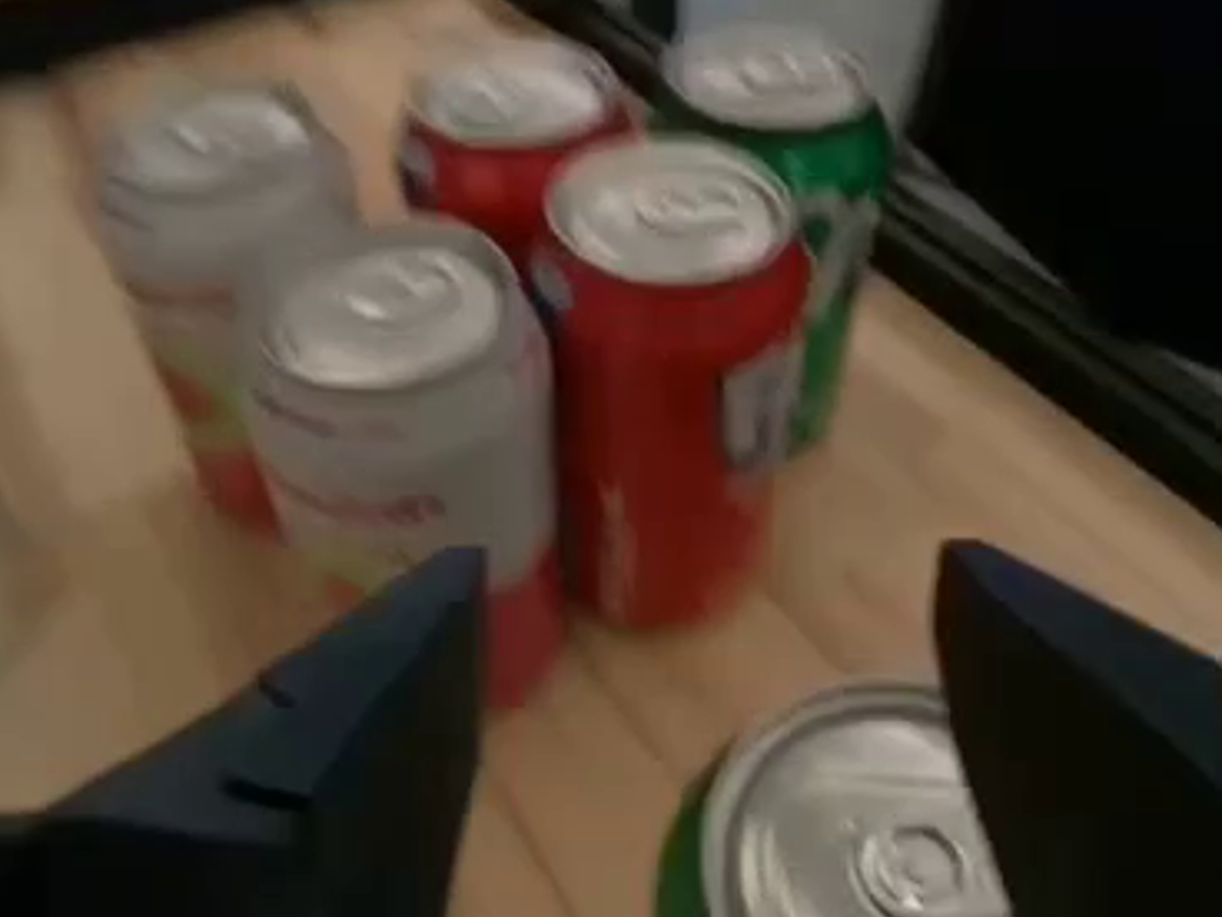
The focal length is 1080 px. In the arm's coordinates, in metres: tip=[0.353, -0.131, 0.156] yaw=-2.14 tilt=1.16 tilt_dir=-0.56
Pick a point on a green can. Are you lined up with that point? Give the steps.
Green can: at (848, 852)
Where the gripper would land, going straight down: (677, 807)
Gap right in the picture ≈ 0.021 m
Gap up in the picture ≈ -0.008 m
Picture right, in the arm's axes = (cos(yaw), sin(yaw)) = (cos(-2.14), sin(-2.14)) = (-0.539, -0.842)
Picture up, in the arm's axes = (-sin(yaw), cos(yaw)) = (0.842, -0.539)
Move = gap right · picture right + gap up · picture up = 0.021 · (-0.539, -0.842) + (-0.008) · (0.842, -0.539) = (-0.018, -0.013) m
Goal = tip + move = (0.353, -0.131) + (-0.018, -0.013) = (0.335, -0.144) m
Length of the move = √((-0.018)² + (-0.013)²) = 0.022 m
Lined up (within 0.02 m)? 0.022 ≥ 0.02, so no
